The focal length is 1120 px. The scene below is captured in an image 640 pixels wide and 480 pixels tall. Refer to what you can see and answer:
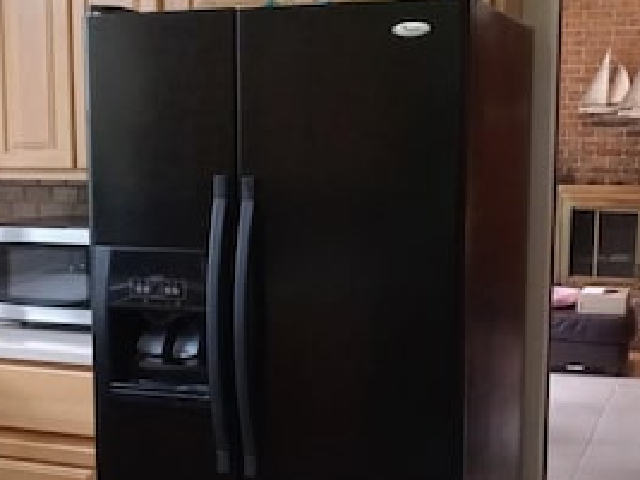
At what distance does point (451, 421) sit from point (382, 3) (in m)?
0.90

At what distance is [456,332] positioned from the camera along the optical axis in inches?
94.8

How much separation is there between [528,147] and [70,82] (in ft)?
4.31

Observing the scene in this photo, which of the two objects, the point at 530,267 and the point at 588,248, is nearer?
the point at 530,267

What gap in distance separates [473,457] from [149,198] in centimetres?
95

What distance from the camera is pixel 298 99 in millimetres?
2472

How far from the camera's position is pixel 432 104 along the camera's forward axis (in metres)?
2.38

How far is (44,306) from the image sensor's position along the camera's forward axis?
326 cm

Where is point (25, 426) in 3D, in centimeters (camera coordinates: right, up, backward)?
(-82, -51, -305)

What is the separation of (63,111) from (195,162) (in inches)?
33.8

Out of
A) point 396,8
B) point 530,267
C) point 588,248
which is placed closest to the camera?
point 396,8

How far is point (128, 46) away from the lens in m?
2.61

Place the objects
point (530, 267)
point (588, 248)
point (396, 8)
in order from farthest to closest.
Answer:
1. point (588, 248)
2. point (530, 267)
3. point (396, 8)

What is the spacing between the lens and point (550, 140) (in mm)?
3134

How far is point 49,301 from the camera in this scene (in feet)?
10.7

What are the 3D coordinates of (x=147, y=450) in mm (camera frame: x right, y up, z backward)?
(-420, -509, -2675)

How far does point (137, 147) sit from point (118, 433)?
0.69m

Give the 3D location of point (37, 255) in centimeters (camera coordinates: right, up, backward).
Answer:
(-84, -5, -329)

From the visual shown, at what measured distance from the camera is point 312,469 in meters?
2.53

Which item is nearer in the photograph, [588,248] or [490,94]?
[490,94]

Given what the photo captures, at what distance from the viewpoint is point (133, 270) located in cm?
265

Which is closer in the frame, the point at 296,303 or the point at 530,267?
the point at 296,303

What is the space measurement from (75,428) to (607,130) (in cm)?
584
